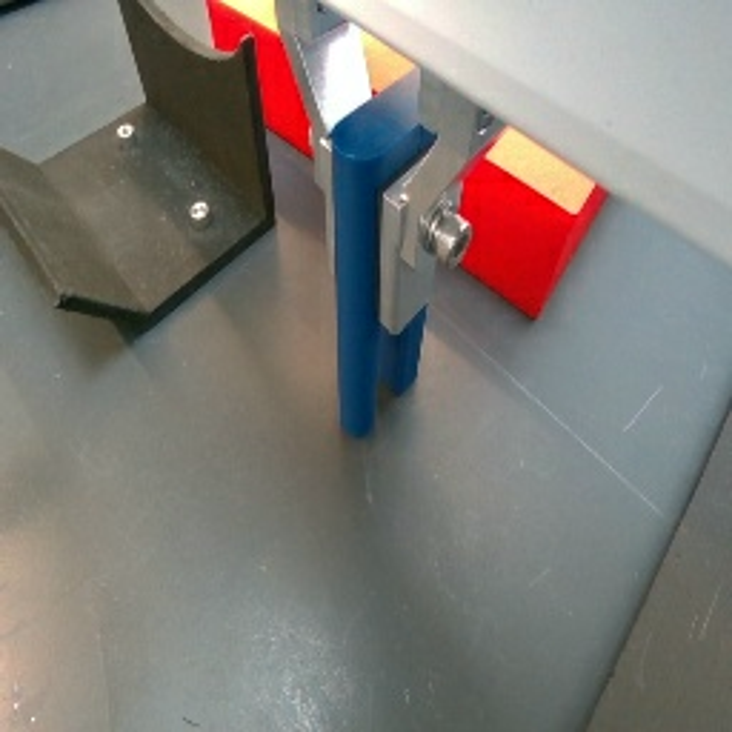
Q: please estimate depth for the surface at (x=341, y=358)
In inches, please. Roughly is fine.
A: The surface at (x=341, y=358) sits about 6 in away.
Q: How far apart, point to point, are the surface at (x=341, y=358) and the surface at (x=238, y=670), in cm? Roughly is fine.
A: approx 9 cm
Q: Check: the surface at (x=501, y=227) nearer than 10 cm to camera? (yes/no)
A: no
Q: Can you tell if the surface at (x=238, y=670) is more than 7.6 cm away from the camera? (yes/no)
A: yes
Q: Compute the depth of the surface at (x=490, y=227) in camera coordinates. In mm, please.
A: I'd estimate 206 mm.
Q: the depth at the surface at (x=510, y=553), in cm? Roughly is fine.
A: Somewhere near 17 cm.
